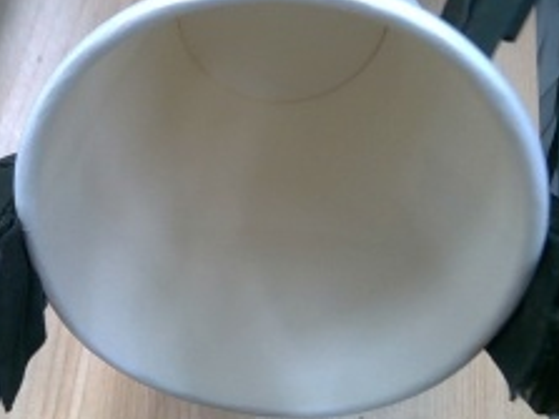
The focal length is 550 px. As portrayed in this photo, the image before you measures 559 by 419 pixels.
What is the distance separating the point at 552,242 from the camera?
7.8 cm

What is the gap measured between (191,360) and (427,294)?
39 millimetres

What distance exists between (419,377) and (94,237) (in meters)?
0.05

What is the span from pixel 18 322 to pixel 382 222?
0.06 m

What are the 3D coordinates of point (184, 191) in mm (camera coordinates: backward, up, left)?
(-112, 4, 20)

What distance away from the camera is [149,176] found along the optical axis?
0.10 m

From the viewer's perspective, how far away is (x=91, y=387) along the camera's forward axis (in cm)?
18.2

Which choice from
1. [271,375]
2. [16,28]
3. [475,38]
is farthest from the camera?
[16,28]

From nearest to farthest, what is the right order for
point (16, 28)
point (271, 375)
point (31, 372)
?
point (271, 375)
point (31, 372)
point (16, 28)

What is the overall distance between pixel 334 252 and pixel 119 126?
0.05m

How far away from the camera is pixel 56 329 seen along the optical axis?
183mm

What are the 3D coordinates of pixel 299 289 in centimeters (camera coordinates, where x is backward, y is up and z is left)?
(-10.2, -1.5, -0.3)

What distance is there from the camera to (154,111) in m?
0.11

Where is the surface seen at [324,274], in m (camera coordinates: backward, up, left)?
(-0.103, -0.012, -0.008)

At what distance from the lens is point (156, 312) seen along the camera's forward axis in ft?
0.30

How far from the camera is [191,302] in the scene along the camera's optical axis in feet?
0.32

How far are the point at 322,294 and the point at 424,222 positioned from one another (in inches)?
0.85

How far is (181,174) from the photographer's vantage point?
114 millimetres

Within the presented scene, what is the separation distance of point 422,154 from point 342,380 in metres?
0.04

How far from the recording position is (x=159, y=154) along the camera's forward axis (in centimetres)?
11.0

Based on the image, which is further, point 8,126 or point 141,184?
point 8,126

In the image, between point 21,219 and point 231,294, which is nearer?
point 21,219

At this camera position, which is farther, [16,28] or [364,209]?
[16,28]
